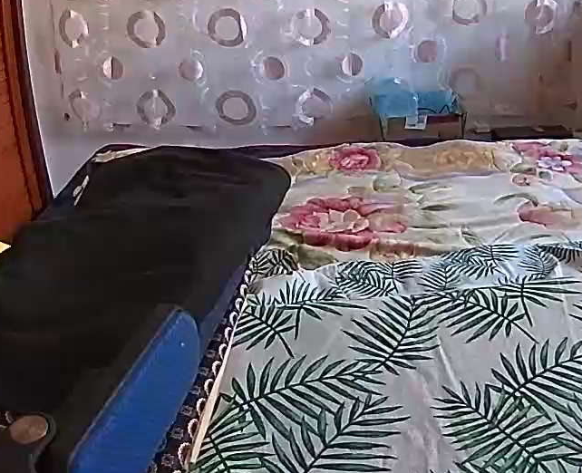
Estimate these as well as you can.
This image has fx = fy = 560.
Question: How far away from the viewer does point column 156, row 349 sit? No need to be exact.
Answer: roughly 0.1 meters

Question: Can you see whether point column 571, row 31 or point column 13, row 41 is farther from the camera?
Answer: point column 571, row 31

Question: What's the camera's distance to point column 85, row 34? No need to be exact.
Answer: roughly 2.0 meters

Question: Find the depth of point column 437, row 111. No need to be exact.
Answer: roughly 2.0 meters

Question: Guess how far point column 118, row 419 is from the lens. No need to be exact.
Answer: roughly 0.1 meters

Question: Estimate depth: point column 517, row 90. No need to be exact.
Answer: roughly 2.0 meters

